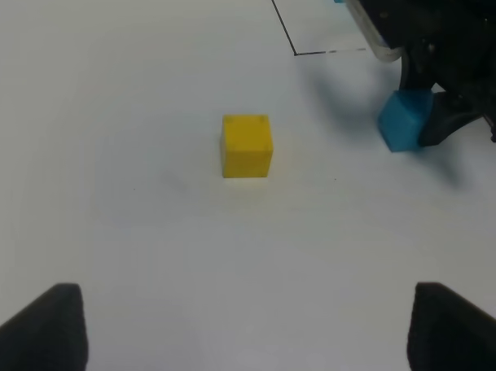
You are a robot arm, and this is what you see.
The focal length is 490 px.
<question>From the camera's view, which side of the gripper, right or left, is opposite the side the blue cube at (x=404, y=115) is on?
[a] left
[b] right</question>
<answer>[a]</answer>
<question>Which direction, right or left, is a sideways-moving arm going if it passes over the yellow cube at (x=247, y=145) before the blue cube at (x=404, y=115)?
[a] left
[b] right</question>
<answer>[b]</answer>
